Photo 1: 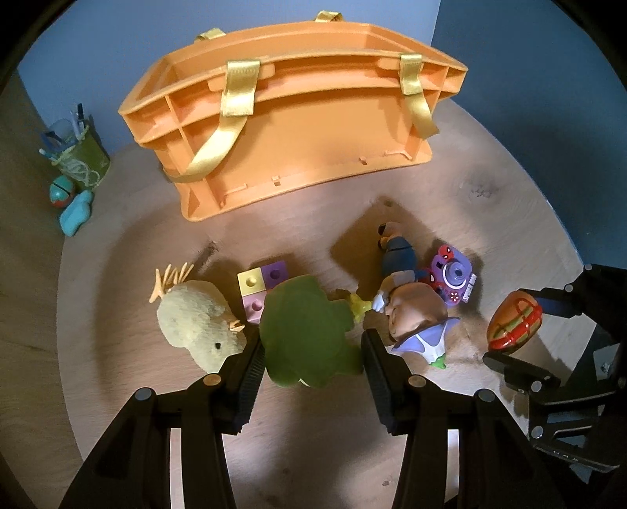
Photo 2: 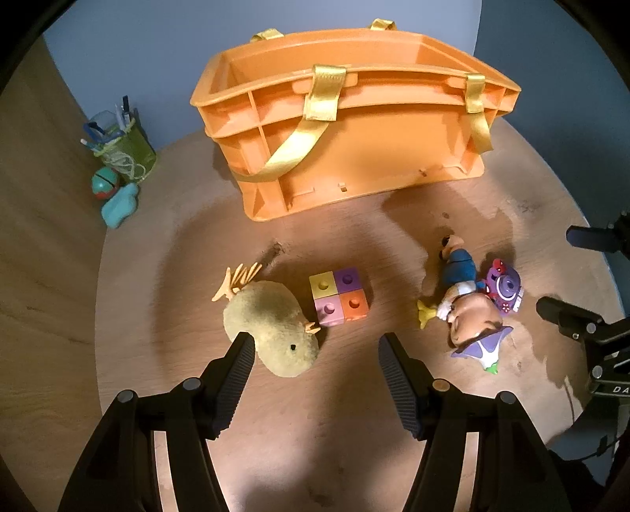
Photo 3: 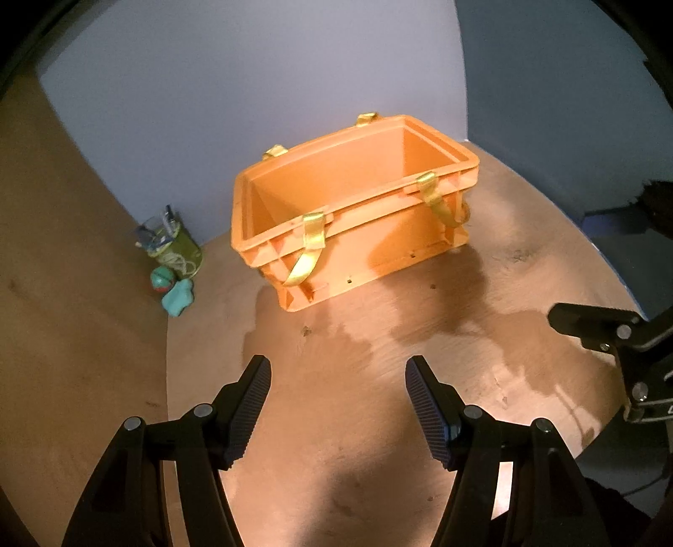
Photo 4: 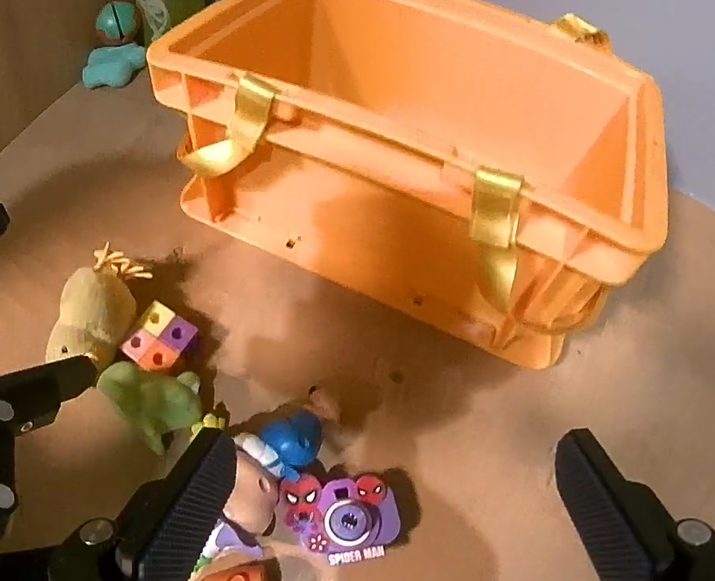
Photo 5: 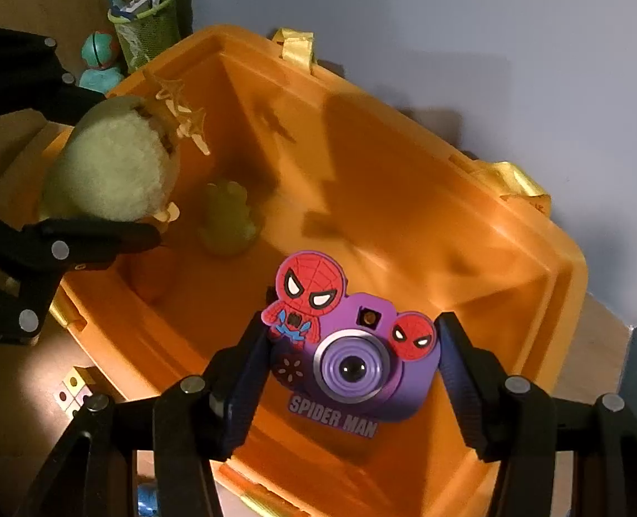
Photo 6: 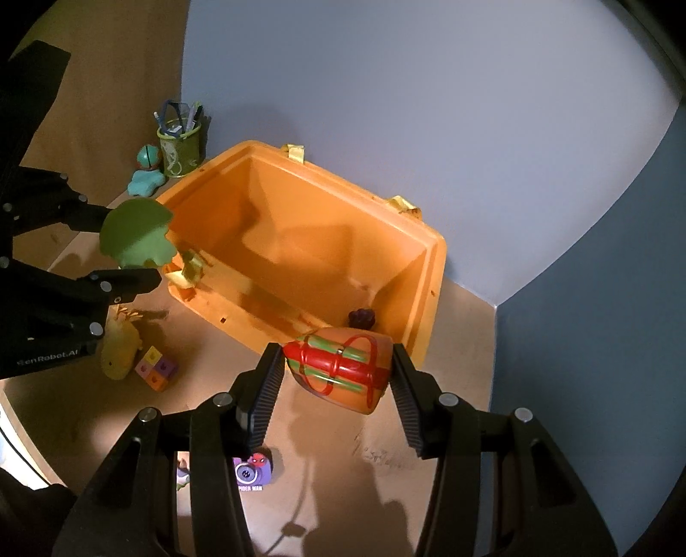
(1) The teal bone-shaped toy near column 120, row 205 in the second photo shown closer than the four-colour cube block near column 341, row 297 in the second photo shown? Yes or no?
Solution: no
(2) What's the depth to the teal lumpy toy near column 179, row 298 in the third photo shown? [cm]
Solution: Roughly 44.7 cm from the viewpoint.
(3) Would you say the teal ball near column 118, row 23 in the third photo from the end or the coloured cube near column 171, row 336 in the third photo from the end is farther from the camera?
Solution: The teal ball lies farther out.
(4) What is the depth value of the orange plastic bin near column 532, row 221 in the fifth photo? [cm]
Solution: Estimated at 16.7 cm.
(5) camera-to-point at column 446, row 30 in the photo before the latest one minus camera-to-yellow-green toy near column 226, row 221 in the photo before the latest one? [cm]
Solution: My estimate is -8.8 cm.
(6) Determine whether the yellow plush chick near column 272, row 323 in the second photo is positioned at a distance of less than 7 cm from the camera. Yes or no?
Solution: no
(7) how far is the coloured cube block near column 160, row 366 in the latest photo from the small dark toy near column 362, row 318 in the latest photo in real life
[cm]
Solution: About 28.5 cm.
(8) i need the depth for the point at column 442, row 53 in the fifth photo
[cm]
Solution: The camera is 20.3 cm from the point at column 442, row 53 in the fifth photo.
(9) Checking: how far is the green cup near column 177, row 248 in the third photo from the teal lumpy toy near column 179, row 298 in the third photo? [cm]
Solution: Looks like 10.1 cm.
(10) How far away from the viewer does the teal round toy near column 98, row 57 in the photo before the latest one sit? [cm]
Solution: It's 34.1 cm away.
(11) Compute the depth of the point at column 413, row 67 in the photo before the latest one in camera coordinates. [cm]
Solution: It's about 22.8 cm away.
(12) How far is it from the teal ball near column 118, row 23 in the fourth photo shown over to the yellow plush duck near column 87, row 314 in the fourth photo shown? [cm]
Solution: 38.0 cm
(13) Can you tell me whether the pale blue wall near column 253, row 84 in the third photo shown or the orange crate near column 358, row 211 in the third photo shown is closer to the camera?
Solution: Should be the orange crate.
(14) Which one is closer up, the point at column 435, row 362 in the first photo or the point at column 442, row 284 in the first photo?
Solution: Should be the point at column 435, row 362 in the first photo.
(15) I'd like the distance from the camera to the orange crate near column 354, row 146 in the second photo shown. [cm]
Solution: Around 19.2 cm.
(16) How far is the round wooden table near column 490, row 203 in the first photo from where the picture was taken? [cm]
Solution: 23.2 cm or so.
